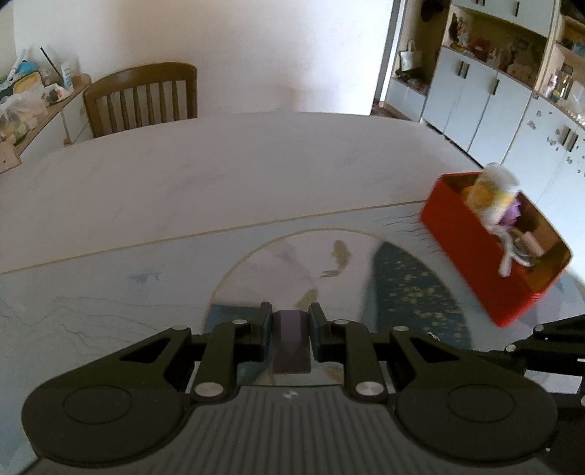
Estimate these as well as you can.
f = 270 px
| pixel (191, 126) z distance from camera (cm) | 43.0 |
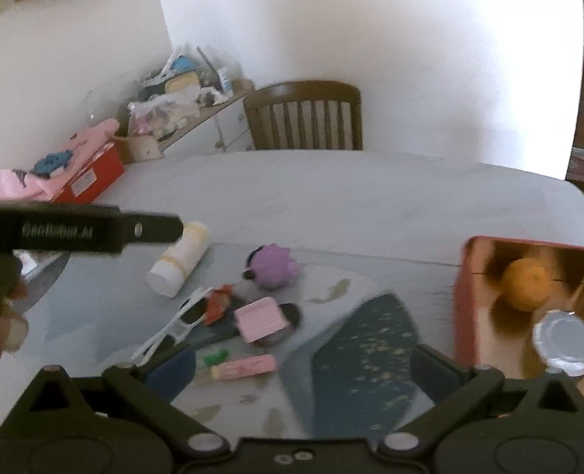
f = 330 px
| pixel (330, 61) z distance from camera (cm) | 109.5 |
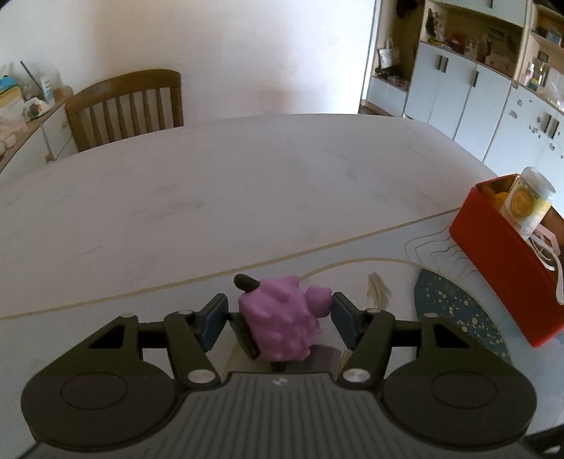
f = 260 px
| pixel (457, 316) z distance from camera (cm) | 18.4 |
